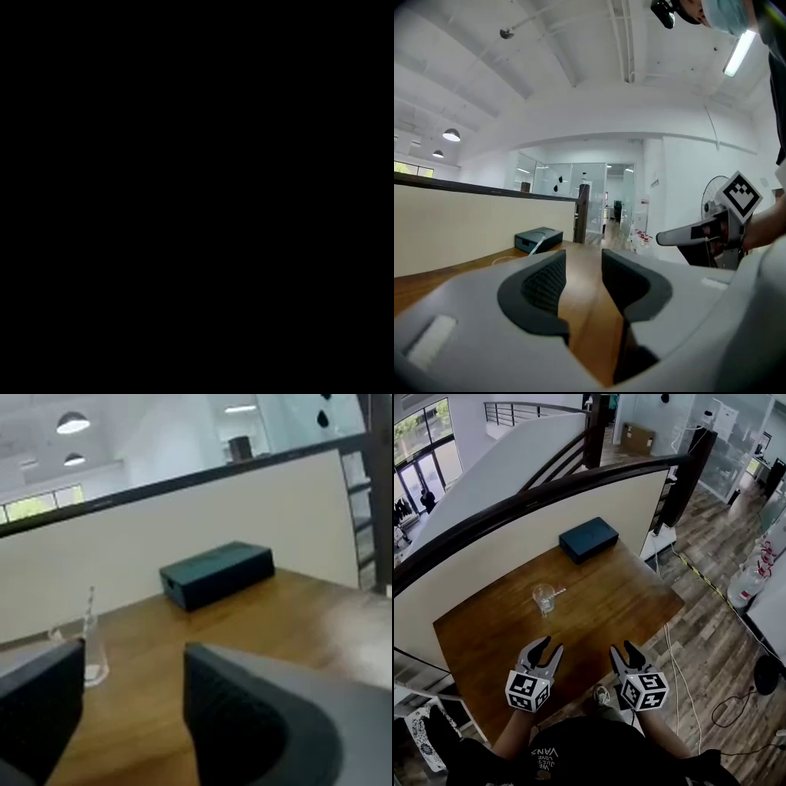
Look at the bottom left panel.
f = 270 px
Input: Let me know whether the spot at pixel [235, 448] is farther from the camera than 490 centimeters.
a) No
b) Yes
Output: a
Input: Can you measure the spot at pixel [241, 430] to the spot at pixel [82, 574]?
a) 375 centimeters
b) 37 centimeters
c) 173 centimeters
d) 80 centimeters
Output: a
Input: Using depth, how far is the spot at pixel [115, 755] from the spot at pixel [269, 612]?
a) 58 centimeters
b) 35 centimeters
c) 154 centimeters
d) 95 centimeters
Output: b
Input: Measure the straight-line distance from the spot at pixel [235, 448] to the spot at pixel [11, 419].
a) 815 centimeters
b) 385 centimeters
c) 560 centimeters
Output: b
